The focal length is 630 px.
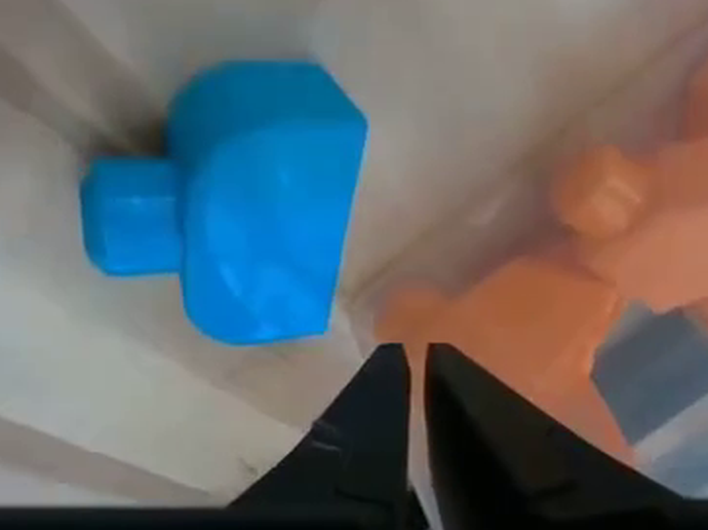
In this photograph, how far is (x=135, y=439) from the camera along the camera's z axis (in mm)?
224

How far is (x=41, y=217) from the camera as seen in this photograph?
16.2 centimetres

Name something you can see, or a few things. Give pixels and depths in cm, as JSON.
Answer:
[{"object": "small blue block", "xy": [242, 195], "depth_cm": 14.4}]

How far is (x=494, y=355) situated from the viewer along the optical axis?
0.203 meters

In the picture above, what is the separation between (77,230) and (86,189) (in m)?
0.027

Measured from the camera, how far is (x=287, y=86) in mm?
148

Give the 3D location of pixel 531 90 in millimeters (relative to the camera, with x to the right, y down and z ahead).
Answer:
(55, -54, 197)

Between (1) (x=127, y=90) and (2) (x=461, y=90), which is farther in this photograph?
(2) (x=461, y=90)

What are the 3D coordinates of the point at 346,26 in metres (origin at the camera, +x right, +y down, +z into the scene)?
(-0.002, -0.061, 0.162)

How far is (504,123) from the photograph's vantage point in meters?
0.201

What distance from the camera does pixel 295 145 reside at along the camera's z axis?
0.142 m

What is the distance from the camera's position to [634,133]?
0.681 feet

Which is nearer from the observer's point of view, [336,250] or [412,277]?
[336,250]

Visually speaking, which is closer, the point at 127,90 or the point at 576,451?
the point at 576,451

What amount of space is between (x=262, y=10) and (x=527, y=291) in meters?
0.120

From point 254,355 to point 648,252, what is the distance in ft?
0.441

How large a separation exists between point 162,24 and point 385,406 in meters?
0.108

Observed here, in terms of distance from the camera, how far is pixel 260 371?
227mm
